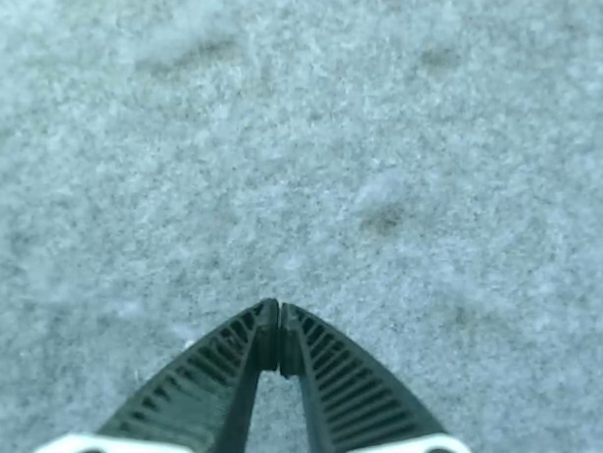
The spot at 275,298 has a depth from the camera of 13.5 centimeters.
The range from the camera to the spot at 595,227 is 13.6 centimeters.
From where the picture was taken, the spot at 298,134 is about 14.6 centimeters away.
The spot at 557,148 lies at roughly 14.1 centimeters from the camera.
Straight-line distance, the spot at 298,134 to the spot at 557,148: 8.4 centimeters.
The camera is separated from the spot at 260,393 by 13.2 centimeters.
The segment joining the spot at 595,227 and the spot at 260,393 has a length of 11.5 centimeters.
